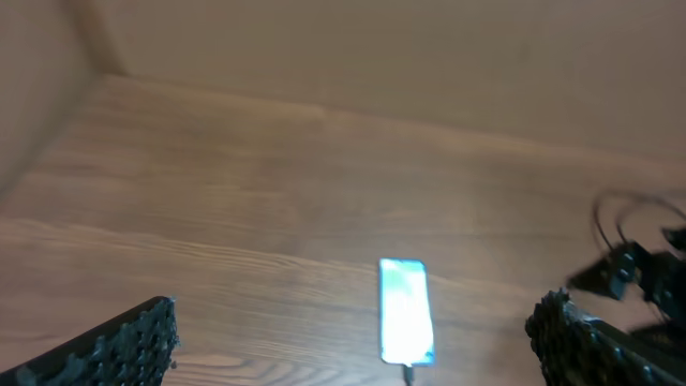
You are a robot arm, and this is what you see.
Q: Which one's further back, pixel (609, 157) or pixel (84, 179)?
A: pixel (609, 157)
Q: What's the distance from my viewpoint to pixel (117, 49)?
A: 0.732 m
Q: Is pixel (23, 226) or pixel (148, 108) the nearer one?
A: pixel (23, 226)
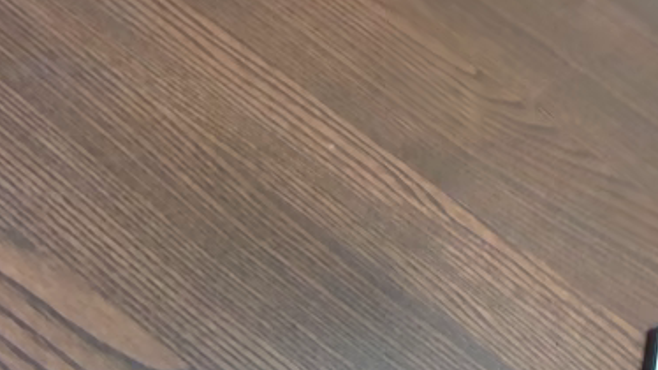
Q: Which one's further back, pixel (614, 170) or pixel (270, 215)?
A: pixel (614, 170)
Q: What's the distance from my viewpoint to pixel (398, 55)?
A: 0.382 m
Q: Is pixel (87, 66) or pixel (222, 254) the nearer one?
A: pixel (222, 254)
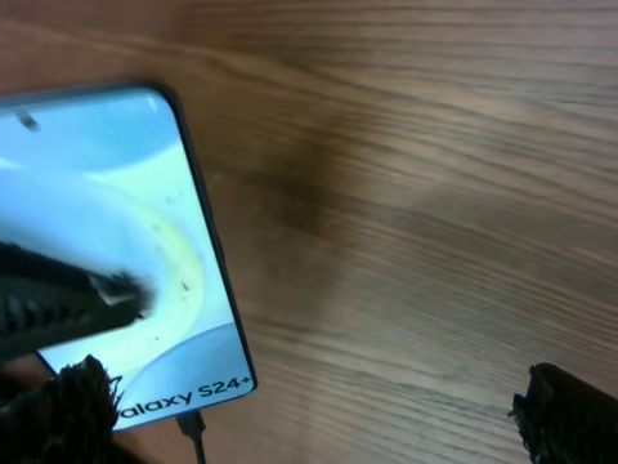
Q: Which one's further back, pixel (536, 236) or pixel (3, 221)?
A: pixel (536, 236)
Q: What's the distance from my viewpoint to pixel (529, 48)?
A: 0.202 m
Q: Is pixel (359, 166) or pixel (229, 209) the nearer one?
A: pixel (359, 166)
